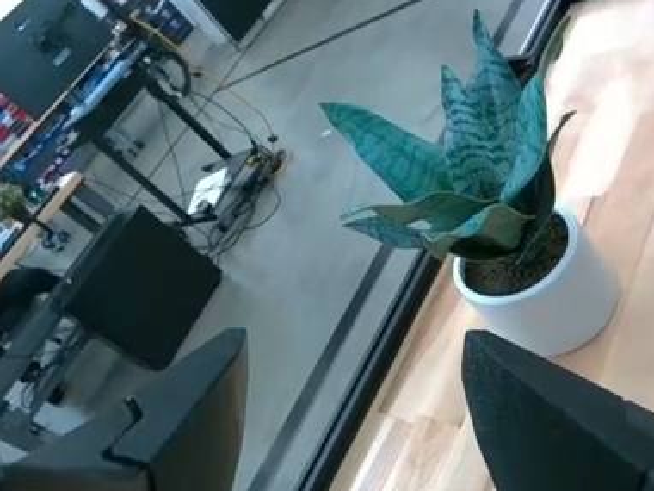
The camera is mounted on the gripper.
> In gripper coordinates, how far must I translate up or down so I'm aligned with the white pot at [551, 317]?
down: 11.9 centimeters
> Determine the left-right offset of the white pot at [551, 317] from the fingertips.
right: 16.1 centimeters
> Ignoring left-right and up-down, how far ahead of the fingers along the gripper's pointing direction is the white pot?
25.5 centimeters
